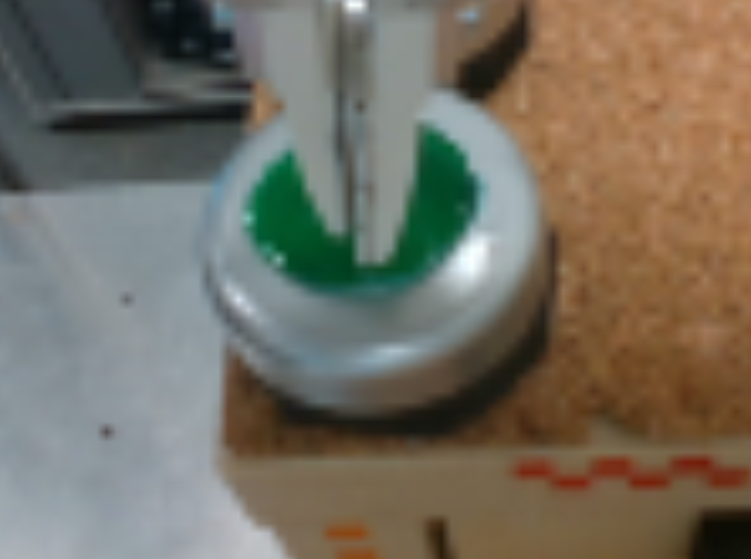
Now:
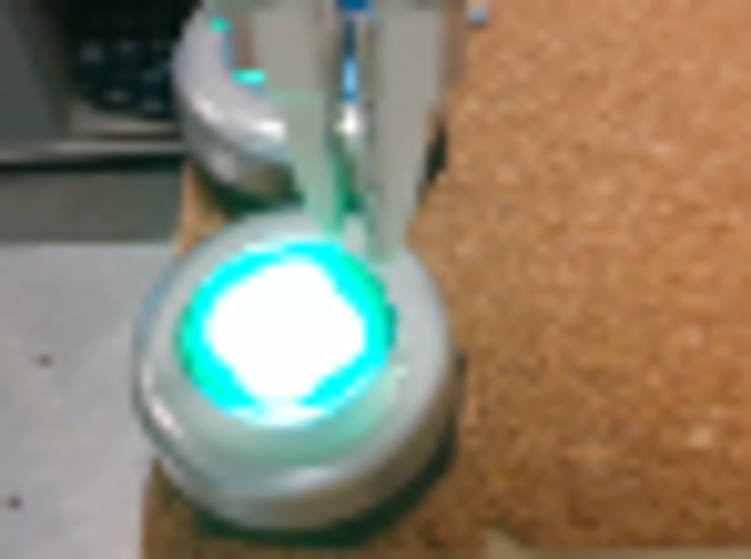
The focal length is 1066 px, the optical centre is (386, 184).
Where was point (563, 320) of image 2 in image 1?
[666, 198]
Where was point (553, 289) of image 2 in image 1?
[652, 168]
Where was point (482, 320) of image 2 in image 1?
[575, 202]
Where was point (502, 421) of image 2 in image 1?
[602, 304]
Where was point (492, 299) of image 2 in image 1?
[585, 181]
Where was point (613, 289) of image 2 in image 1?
[720, 166]
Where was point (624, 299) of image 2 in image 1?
[731, 177]
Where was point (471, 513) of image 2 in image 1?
[570, 400]
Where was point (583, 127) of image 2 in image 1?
out of view
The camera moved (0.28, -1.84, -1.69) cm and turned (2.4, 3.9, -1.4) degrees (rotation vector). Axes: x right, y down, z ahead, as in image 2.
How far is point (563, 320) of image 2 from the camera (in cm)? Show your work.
In image 1: (666, 198)
Lens distortion: small
Corrected for the turn = (666, 198) rotated by (-2.4, -3.9, 1.4) degrees = (589, 248)
Shift in y = 248 - 320 = -72 px
Pixels from centre = 248 - 184 = 64 px
Depth = (focal length * move down - pixels from centre * move ahead) / shift = (1066 * (-1.84) - 64 * (-1.69)) / (-72) = (-1961.44 - (-108.16)) / (-72) = -1853.28 / (-72) = 25.7 cm
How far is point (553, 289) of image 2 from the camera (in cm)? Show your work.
In image 1: (652, 168)
Lens distortion: small
Corrected for the turn = (652, 168) rotated by (-2.4, -3.9, 1.4) degrees = (576, 218)
Shift in y = 218 - 289 = -71 px
Pixels from centre = 218 - 184 = 34 px
Depth = (focal length * move down - pixels from centre * move ahead) / shift = (1066 * (-1.84) - 34 * (-1.69)) / (-71) = (-1961.44 - (-57.46)) / (-71) = -1903.98 / (-71) = 26.8 cm
